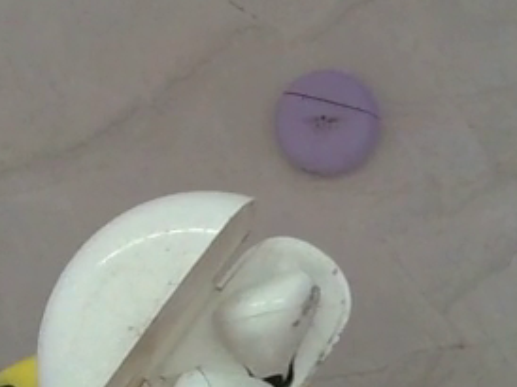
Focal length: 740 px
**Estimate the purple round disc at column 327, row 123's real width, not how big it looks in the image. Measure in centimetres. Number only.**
4.7

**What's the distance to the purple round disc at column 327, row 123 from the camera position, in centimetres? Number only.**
34.6

